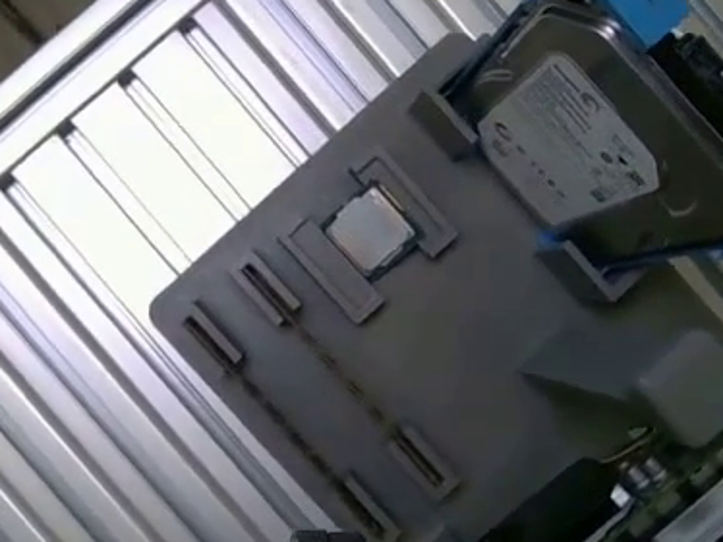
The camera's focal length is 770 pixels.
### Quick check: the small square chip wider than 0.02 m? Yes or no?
yes

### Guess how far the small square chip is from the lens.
Estimated at 0.361 m.

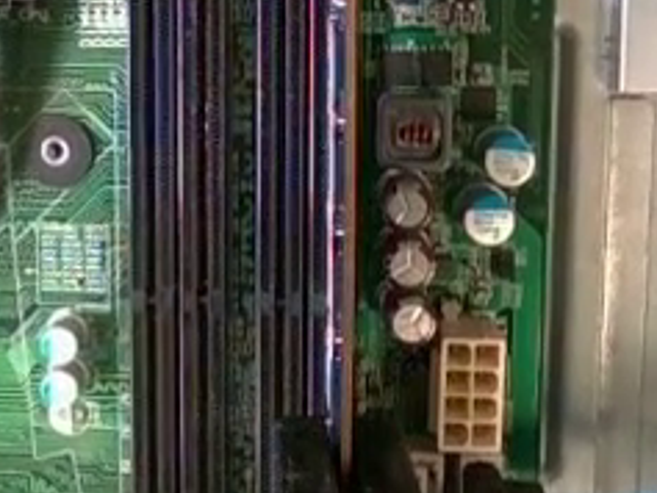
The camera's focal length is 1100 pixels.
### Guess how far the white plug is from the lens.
Estimated at 0.170 m.

